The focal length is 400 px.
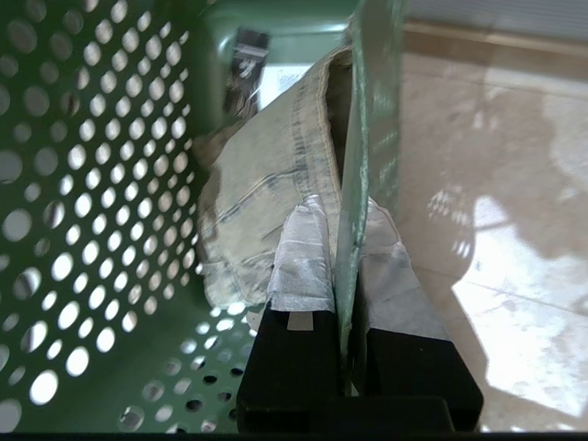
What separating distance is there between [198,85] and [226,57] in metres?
0.040

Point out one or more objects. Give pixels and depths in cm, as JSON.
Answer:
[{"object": "denim", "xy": [269, 177], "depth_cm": 25.0}]

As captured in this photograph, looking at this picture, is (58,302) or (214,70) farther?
(214,70)

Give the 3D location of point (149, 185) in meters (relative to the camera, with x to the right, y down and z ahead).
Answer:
(-0.107, -0.025, 0.294)

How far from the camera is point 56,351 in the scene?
0.756 ft

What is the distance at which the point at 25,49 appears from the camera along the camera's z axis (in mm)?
203

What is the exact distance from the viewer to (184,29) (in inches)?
12.53

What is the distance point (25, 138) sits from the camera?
0.206 m

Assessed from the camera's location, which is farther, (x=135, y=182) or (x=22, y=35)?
(x=135, y=182)

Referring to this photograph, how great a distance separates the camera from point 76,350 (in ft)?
0.798

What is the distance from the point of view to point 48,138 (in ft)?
0.717

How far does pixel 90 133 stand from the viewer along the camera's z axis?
244mm

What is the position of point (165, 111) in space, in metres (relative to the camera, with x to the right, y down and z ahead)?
(-0.100, -0.084, 0.307)

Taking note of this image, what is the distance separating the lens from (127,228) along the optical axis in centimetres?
27.6

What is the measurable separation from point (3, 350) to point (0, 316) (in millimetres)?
18

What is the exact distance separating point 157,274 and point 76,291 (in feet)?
0.225

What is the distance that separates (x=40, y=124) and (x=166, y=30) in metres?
0.131
